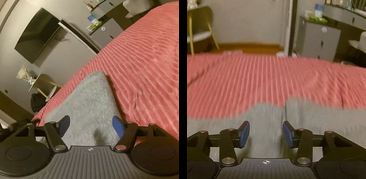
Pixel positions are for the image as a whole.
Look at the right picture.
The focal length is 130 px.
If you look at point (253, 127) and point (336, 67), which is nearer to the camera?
point (253, 127)

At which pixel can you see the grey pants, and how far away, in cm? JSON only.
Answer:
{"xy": [333, 125], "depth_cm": 20.6}

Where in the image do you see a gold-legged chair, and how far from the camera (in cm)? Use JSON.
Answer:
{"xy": [199, 37], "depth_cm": 138.1}

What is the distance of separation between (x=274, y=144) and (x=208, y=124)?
0.400 ft

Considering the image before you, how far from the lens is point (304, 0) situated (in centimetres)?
130.7

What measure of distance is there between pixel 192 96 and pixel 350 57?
1.782m

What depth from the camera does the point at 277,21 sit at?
1.593 meters

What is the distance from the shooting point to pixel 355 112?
23.5 centimetres

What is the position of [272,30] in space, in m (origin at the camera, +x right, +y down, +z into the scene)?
(-0.051, -0.830, 1.677)

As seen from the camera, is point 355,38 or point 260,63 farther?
point 355,38

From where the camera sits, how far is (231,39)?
1740 mm

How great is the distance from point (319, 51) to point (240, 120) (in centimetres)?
136.7

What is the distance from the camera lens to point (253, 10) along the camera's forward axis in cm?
148.7

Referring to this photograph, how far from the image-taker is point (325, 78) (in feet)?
1.241

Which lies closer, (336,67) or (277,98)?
(277,98)

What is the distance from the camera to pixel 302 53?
4.636 feet

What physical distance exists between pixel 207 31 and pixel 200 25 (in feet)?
0.577

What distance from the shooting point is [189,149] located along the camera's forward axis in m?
0.059

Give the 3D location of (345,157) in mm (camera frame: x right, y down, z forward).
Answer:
(40, 38, 58)
